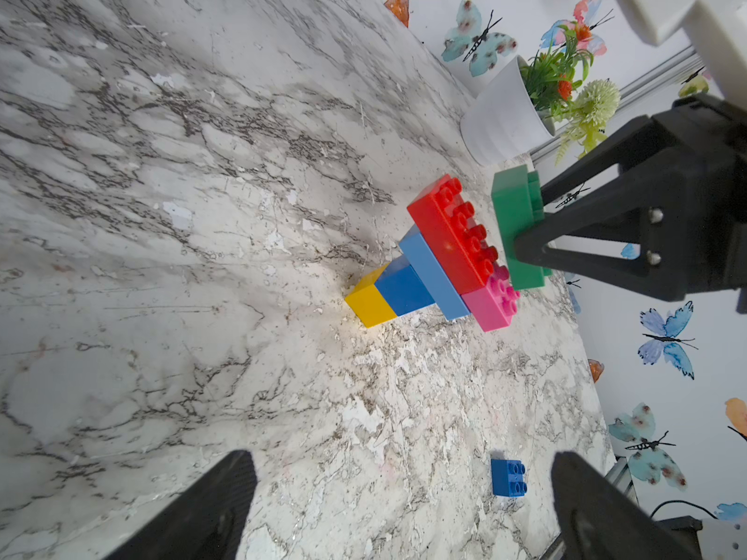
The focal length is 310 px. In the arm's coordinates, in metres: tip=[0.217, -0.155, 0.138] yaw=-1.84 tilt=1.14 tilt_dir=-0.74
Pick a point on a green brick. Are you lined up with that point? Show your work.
Green brick: at (512, 227)
Spot straight below the gripper: (238, 462)
Offset right in the image ≈ 0.062 m
Offset up in the image ≈ 0.103 m
Image right, in the arm's axes = (cos(yaw), sin(yaw)) = (cos(-1.84), sin(-1.84)) = (-0.266, -0.964)
Image up, in the arm's axes = (-sin(yaw), cos(yaw)) = (0.964, -0.266)
Move = offset right × image right + offset up × image up = 0.062 × (-0.266, -0.964) + 0.103 × (0.964, -0.266) = (0.083, -0.087) m
Goal = tip + move = (0.217, -0.155) + (0.083, -0.087) = (0.300, -0.242) m
Distance to move = √(0.083² + (-0.087)²) = 0.120 m
Lined up (within 0.02 m)? 0.120 ≥ 0.02, so no
